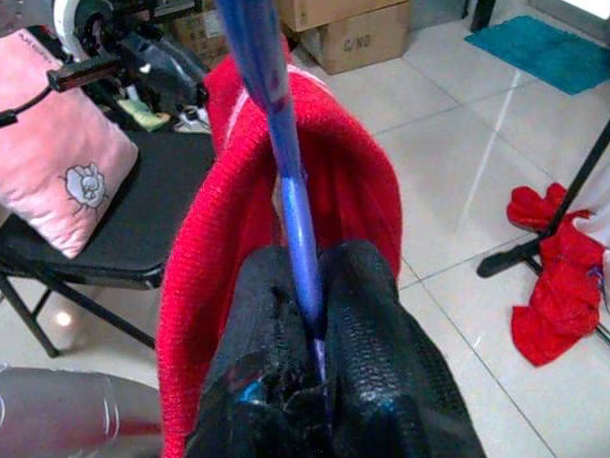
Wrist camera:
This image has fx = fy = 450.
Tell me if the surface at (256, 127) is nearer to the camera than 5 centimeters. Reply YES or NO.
NO
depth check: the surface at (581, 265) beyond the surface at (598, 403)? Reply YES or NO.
YES
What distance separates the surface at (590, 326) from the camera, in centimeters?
Around 93.4 centimeters
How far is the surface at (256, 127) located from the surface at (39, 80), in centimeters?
Around 75.4 centimeters
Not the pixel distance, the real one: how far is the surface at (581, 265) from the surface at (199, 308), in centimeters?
Around 110.9 centimeters
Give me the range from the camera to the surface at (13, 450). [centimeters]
Around 34.6 centimeters
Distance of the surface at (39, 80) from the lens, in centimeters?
Around 68.8 centimeters
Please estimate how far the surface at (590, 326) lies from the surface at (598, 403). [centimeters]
Around 15.2 centimeters
